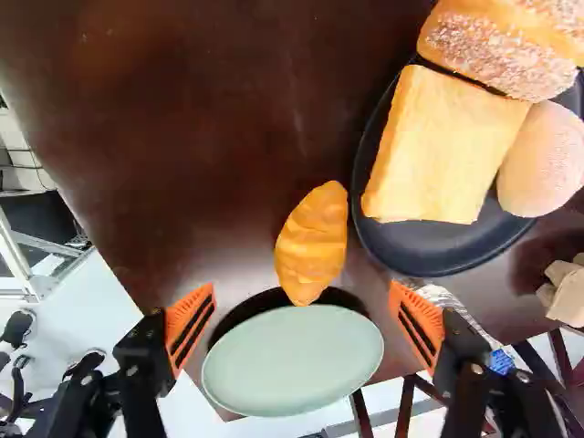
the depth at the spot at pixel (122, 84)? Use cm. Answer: 14.7 cm
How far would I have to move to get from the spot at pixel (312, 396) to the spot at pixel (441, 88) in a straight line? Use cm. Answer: 44.6 cm
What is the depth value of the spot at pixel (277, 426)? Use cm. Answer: 209.5 cm
